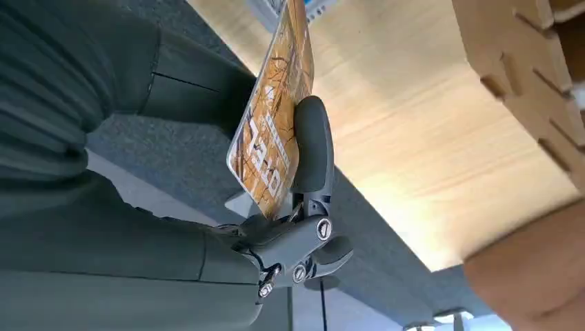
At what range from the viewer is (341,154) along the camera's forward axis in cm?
30.2

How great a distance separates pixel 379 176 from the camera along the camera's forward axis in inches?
12.99

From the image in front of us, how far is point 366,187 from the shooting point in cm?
34.2

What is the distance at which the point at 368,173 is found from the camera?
325 millimetres
